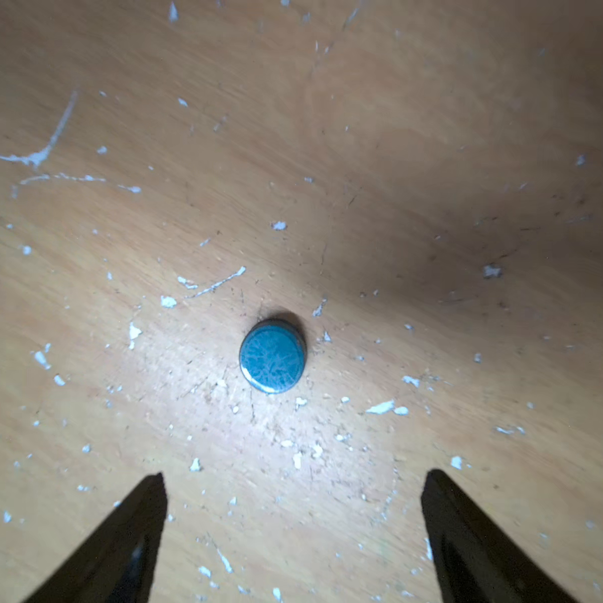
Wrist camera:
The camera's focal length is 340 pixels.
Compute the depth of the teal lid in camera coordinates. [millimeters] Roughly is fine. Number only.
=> 162
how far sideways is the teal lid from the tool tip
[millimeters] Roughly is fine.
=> 7 to the left
